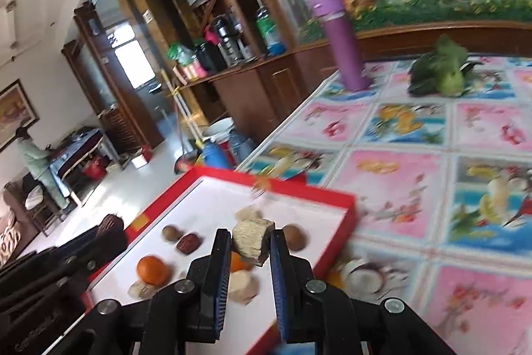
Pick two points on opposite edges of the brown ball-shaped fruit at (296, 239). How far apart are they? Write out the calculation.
Real span: about 2.6 cm
Edge pixels: (292, 223), (299, 250)
Span in pixels = sqrt((299 - 292)^2 + (250 - 223)^2) = 28 px
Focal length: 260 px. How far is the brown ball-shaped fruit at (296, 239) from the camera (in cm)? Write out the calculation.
Depth = focal length * real span / span in pixels = 260 * 2.6 / 28 = 24.1 cm
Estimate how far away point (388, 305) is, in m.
0.07
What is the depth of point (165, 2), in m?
1.78
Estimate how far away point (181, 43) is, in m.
1.95
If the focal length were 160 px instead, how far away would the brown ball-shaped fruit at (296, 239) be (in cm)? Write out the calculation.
Depth = focal length * real span / span in pixels = 160 * 2.6 / 28 = 14.9 cm
